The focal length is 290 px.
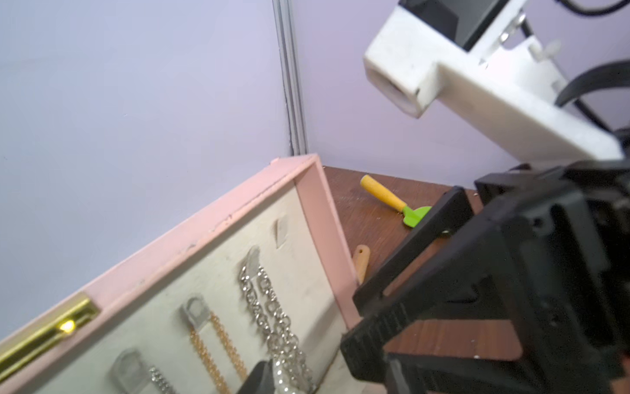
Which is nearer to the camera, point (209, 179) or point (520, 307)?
point (520, 307)

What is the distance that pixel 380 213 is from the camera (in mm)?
507

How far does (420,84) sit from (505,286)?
7.1 centimetres

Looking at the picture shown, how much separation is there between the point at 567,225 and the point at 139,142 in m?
0.52

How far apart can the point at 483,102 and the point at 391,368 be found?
0.09 metres

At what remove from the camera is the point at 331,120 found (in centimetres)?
72.9

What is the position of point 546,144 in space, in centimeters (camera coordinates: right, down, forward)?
(8.2, -1.7, 9.9)

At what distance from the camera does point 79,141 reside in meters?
0.40

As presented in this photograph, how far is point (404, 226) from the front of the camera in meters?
0.47

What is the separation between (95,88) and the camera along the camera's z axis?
407 mm

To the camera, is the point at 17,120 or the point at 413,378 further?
the point at 17,120

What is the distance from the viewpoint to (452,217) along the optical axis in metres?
0.16

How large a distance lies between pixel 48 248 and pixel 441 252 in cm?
49.2

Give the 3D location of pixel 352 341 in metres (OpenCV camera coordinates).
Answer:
(0.017, 0.062, 0.132)

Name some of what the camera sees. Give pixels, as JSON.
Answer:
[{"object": "jewelry chain", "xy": [269, 325]}]

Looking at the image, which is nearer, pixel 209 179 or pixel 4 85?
pixel 4 85

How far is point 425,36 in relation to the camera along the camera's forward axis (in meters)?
0.11

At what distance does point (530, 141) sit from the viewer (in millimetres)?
105
